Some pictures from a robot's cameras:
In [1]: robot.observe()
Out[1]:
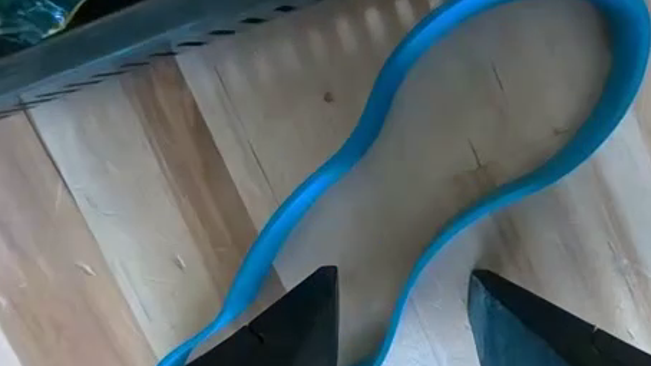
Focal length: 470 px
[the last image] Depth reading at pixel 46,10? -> It's roughly 11 centimetres from the lens.
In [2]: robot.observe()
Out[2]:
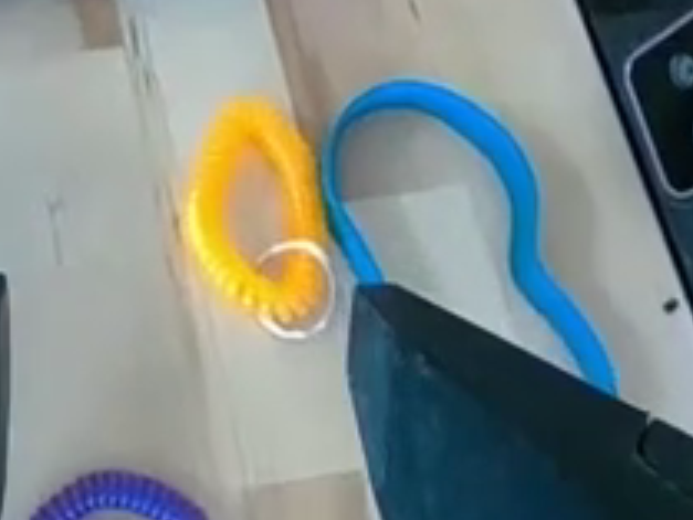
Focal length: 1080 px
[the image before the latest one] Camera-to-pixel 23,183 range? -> Roughly 12 centimetres from the viewpoint.
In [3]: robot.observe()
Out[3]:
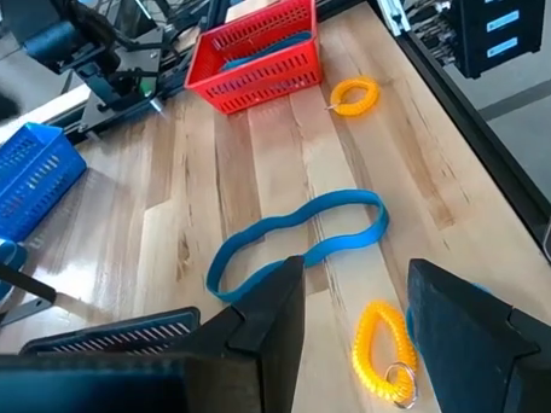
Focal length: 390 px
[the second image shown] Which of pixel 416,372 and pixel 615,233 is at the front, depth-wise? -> It looks like pixel 416,372 is nearer.
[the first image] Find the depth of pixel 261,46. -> I'd say 10 centimetres.
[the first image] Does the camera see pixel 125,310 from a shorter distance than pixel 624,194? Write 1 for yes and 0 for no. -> 0
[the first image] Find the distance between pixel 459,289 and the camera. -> Maybe 10 centimetres.
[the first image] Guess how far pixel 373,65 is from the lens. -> Looks like 9 centimetres.
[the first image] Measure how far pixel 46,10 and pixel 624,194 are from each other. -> Best guess: 12 centimetres.
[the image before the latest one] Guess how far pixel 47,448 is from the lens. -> Maybe 27 centimetres.
